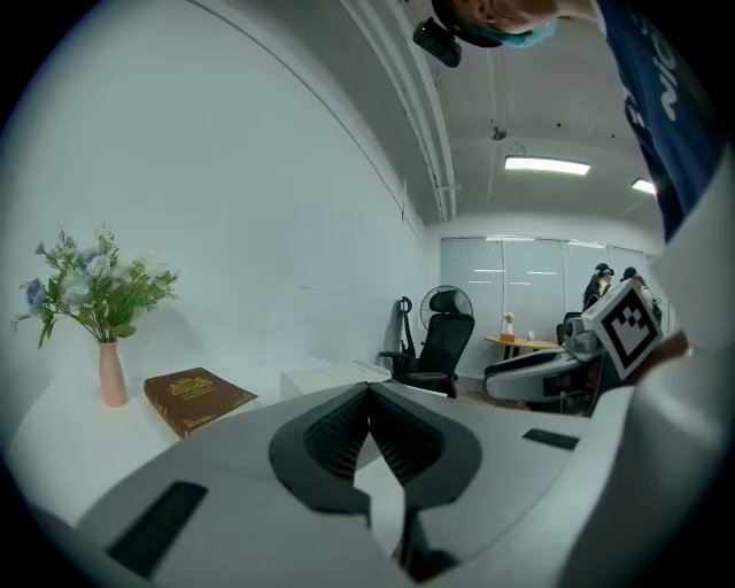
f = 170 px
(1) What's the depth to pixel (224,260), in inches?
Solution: It's roughly 17.5 inches from the lens.
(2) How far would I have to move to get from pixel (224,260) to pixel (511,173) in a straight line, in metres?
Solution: That's roughly 4.026 metres.
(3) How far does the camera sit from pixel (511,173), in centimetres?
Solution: Roughly 216.4 centimetres.
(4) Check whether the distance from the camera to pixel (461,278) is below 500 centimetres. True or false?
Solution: True.
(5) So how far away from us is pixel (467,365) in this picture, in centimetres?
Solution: The depth is 254.7 centimetres.
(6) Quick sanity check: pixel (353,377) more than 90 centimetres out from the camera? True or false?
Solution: False.
